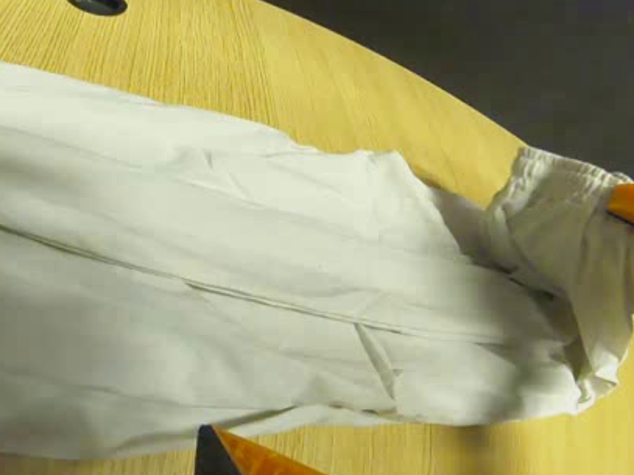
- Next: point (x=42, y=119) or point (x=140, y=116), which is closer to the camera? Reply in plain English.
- Between point (x=42, y=119) and point (x=140, y=116), the one more in the foreground is point (x=42, y=119).
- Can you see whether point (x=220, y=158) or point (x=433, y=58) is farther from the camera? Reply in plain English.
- In terms of distance to the camera, between point (x=220, y=158) and point (x=433, y=58) the larger belongs to point (x=433, y=58).
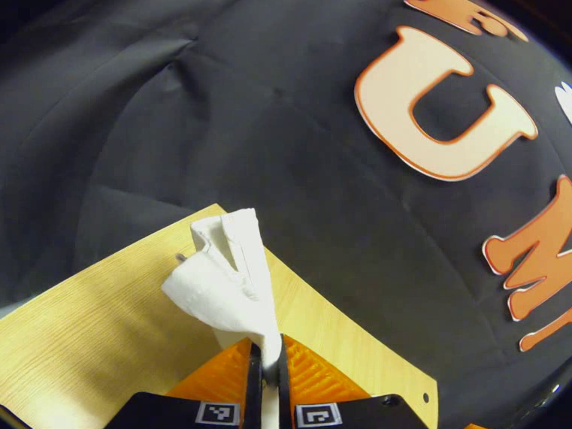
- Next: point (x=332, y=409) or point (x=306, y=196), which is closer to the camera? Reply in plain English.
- Between point (x=332, y=409) and point (x=306, y=196), the one more in the foreground is point (x=332, y=409).
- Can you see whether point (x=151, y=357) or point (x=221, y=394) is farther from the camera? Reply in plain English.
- In terms of distance to the camera, between point (x=151, y=357) and point (x=221, y=394) the larger belongs to point (x=151, y=357).
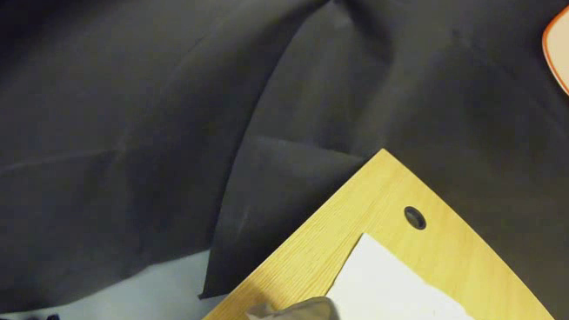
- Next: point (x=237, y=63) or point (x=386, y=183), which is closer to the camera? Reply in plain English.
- Between point (x=237, y=63) and point (x=386, y=183), the one more in the foreground is point (x=237, y=63).
